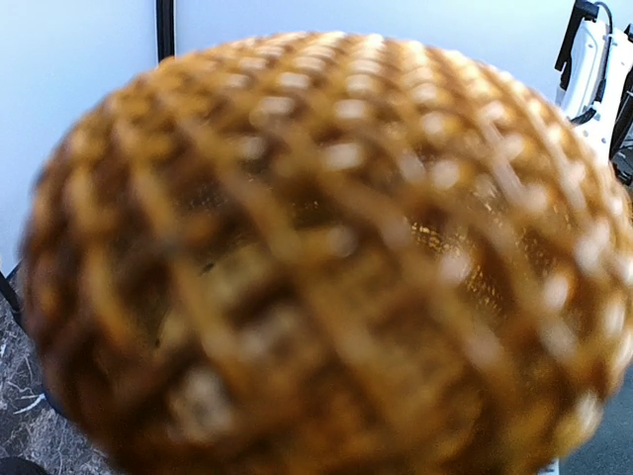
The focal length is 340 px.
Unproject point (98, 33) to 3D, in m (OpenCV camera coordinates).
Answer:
(-0.383, -0.377, 0.459)

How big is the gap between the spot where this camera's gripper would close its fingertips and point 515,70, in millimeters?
701

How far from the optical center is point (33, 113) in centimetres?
39.1

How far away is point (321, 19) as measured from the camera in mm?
567

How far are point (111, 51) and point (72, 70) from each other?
0.104 metres

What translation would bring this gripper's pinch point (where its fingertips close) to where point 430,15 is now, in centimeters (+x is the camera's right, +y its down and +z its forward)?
(22.5, -46.8, 41.3)

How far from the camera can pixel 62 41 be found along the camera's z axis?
39.1 cm

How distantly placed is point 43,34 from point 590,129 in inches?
27.38

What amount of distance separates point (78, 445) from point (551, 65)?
94.7 centimetres

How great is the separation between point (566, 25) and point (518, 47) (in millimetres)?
119

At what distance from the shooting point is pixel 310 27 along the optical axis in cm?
58.4

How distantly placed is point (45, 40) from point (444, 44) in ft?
2.284

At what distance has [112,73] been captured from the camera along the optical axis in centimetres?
53.9

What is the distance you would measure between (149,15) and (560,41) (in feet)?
2.774

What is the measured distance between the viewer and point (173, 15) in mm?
615

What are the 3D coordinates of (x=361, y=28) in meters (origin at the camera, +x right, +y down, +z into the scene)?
(0.103, -0.404, 0.560)

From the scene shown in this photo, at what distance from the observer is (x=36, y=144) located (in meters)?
0.418

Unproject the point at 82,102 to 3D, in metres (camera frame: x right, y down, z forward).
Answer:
(-0.413, -0.250, 0.493)

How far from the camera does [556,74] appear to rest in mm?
491

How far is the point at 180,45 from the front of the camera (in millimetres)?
667
